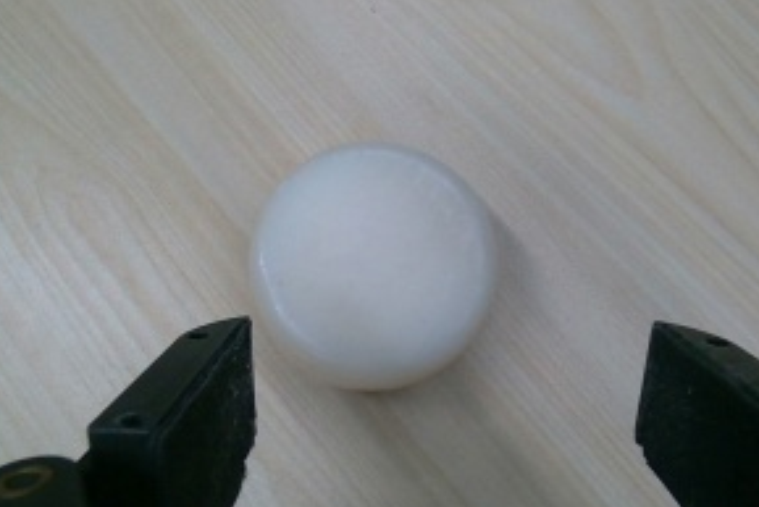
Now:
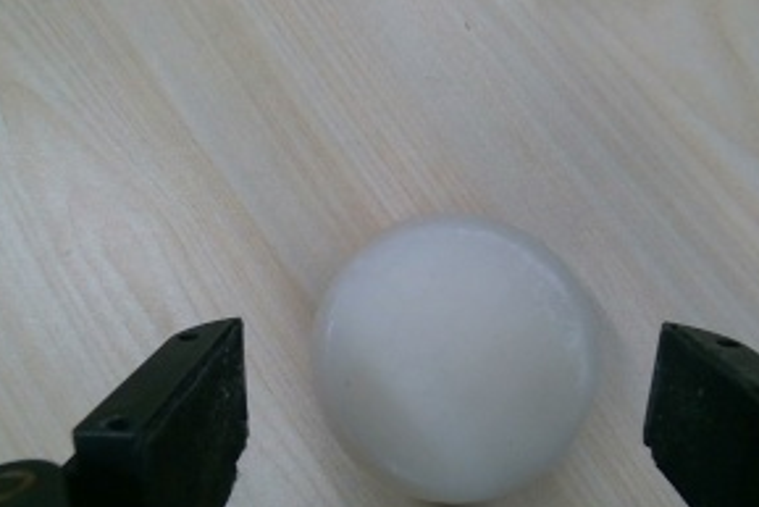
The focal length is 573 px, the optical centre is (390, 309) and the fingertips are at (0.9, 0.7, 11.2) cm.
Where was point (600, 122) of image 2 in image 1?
[492, 78]
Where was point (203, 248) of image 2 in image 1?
[158, 210]
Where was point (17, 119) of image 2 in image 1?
out of view
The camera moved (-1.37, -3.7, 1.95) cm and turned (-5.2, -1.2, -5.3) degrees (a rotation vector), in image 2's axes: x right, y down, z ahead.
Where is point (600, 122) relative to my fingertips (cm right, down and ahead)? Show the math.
Match in image 1: (492, 78)
Lens distortion: small
With the camera's turn undone = (492, 78) rotated by (5.2, 1.2, 5.3) degrees = (533, 26)
Disparity in y = 26 − 122 = -96 px
Pixels from centre = 26 − 309 = -283 px
Depth = (focal length × move down − pixels from centre × move ahead) / disparity = (573 × (-3.7) − (-283) × 1.95) / (-96) = (-2120.1 − (-551.85)) / (-96) = -1568.25 / (-96) = 16.3 cm
Right of the camera = (x − centre x) × depth / focal length = (600 − 390) × 16.3 / 573 = 6.0 cm
Down from the camera = (y − centre y) × depth / focal length = (122 − 309) × 16.3 / 573 = -5.3 cm
Offset = (right, down, depth) − fingertips = (6.0, -5.3, 16.3) − (0.9, 0.7, 11.2) = (5.1, -6.0, 5.1) cm
Between the fingers? no
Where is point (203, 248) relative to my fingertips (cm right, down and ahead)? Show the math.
Match in image 1: (158, 210)
Lens distortion: small
With the camera's turn undone = (158, 210) rotated by (5.2, 1.2, 5.3) degrees = (180, 136)
Disparity in y = 136 − 248 = -112 px
Pixels from centre = 136 − 309 = -173 px
Depth = (focal length × move down − pixels from centre × move ahead) / disparity = (573 × (-3.7) − (-173) × 1.95) / (-112) = (-2120.1 − (-337.35)) / (-112) = -1782.75 / (-112) = 15.9 cm
Right of the camera = (x − centre x) × depth / focal length = (203 − 390) × 15.9 / 573 = -5.2 cm
Down from the camera = (y − centre y) × depth / focal length = (248 − 309) × 15.9 / 573 = -1.7 cm
Offset = (right, down, depth) − fingertips = (-5.2, -1.7, 15.9) − (0.9, 0.7, 11.2) = (-6.1, -2.4, 4.7) cm
Between the fingers? no
